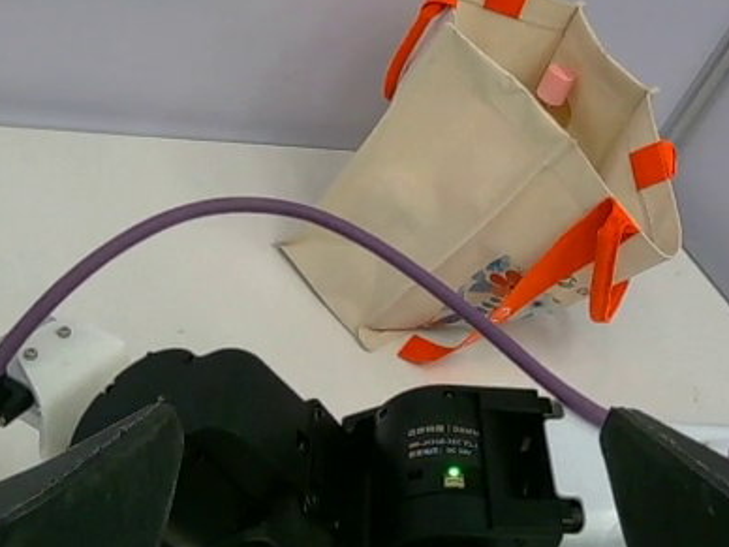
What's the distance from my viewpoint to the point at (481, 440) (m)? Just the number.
0.26
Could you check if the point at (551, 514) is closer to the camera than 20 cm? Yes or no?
No
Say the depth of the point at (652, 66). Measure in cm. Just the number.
101
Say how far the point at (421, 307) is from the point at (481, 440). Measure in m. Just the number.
0.41
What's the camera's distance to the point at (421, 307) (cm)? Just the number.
67
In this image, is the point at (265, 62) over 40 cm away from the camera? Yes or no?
Yes
